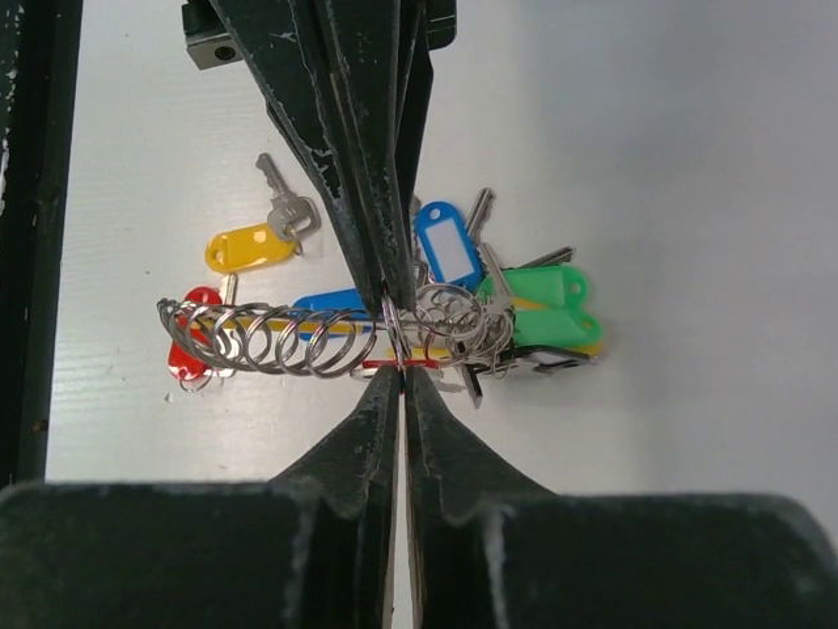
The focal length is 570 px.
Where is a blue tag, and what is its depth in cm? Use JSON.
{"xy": [439, 223], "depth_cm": 27.1}
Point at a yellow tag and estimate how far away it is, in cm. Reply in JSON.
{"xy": [246, 248], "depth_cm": 28.8}
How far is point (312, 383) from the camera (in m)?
0.276
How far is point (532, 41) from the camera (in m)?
0.284
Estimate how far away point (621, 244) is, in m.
0.261
